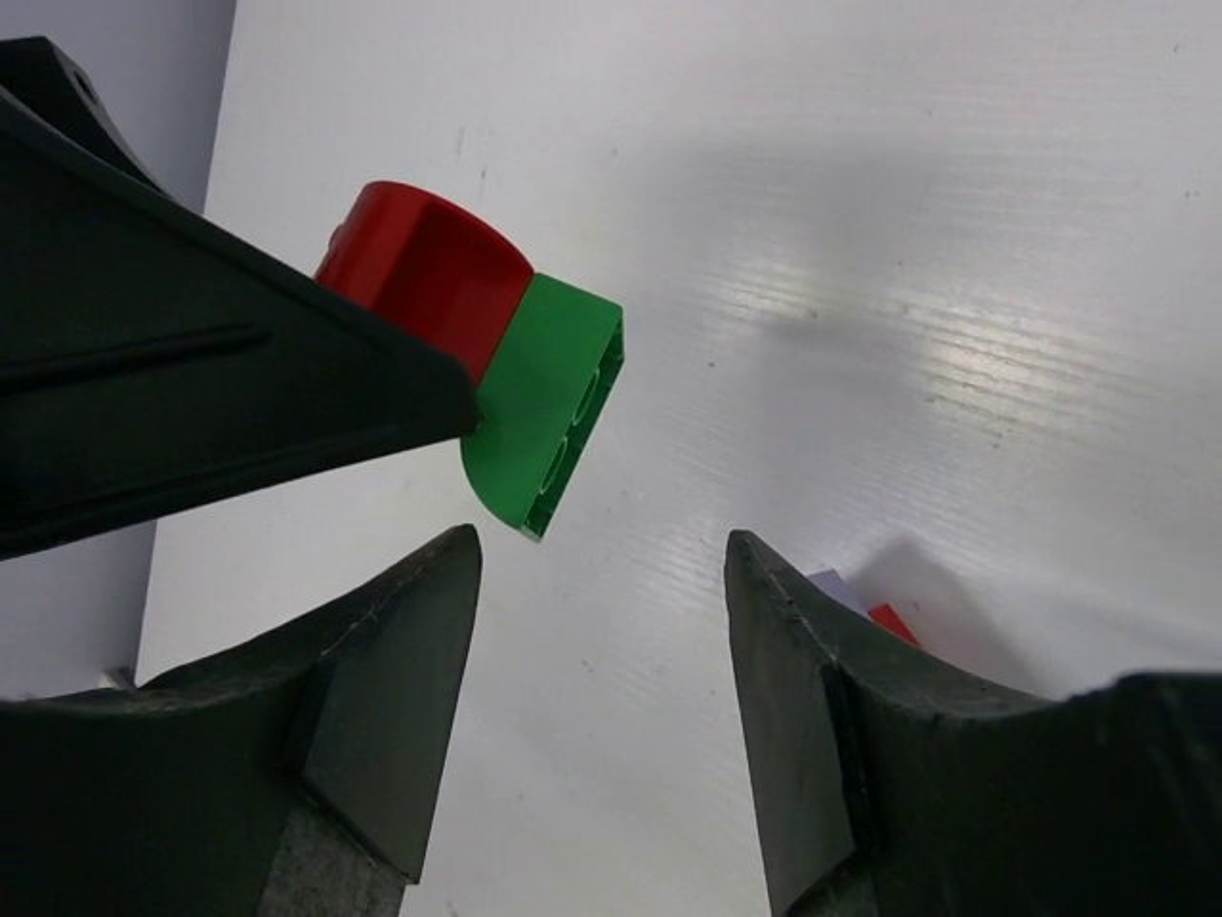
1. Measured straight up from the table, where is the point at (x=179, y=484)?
19.1 centimetres.
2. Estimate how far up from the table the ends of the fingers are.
12.2 centimetres.
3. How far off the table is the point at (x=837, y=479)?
0.0 centimetres.
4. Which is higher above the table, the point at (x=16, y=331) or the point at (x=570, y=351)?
The point at (x=16, y=331).
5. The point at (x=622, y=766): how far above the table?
0.0 centimetres.
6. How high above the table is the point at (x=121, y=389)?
19.8 centimetres.
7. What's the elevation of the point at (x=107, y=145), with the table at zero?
17.7 centimetres.
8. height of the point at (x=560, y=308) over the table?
13.4 centimetres.
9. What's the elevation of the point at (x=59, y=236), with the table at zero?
20.5 centimetres.
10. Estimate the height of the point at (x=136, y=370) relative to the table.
19.6 centimetres.
